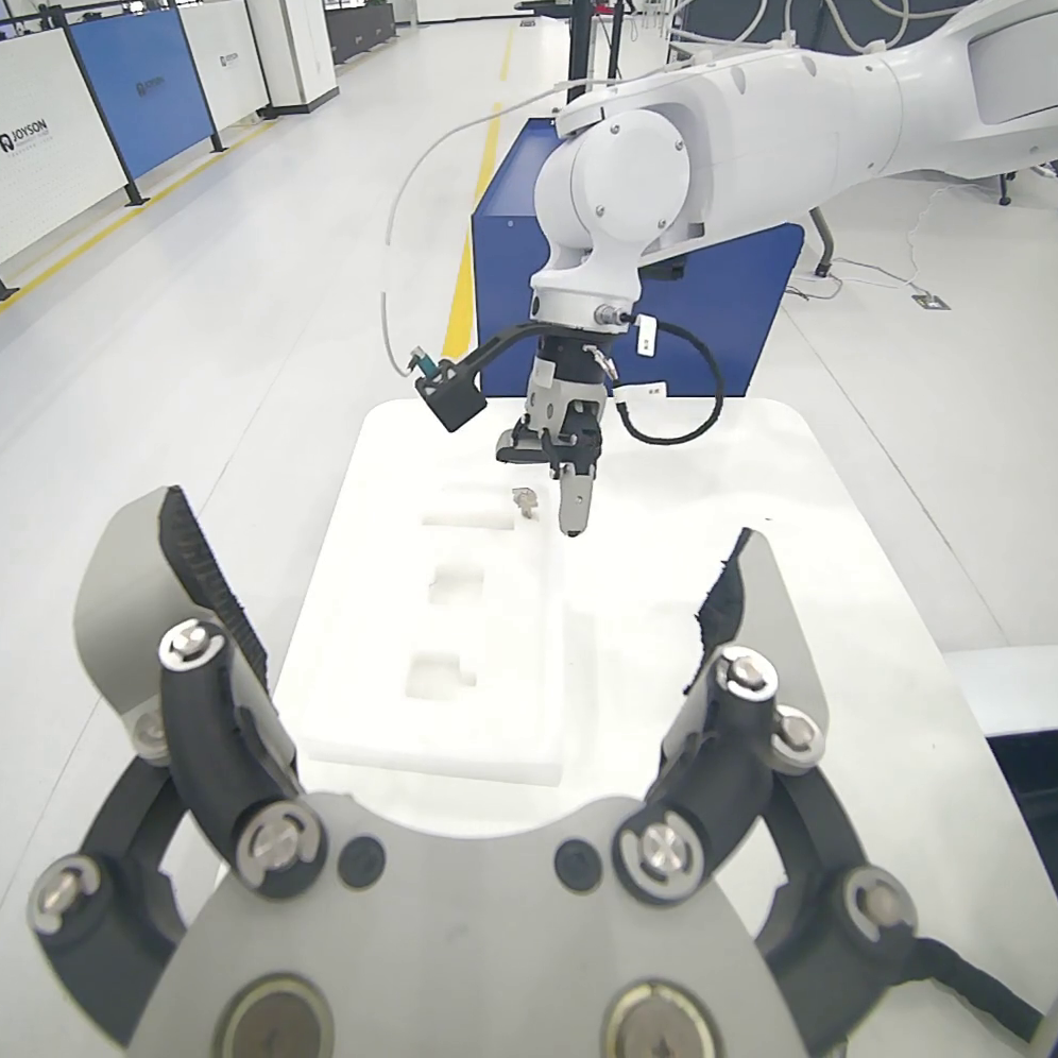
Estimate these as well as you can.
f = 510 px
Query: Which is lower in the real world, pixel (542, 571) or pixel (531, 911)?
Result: Pixel (542, 571) is lower.
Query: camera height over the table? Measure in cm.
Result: The camera is at 42.9cm.
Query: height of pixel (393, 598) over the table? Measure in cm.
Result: Its height is 2.8cm.
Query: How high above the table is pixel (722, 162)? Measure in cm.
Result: Its height is 34.4cm.
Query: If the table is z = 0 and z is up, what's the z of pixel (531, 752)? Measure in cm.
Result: It's 3.3cm up.
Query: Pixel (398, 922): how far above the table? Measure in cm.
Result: It's 35.9cm up.
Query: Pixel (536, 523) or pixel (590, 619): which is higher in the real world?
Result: Pixel (536, 523) is higher.
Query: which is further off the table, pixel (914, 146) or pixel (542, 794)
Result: Pixel (914, 146) is higher.
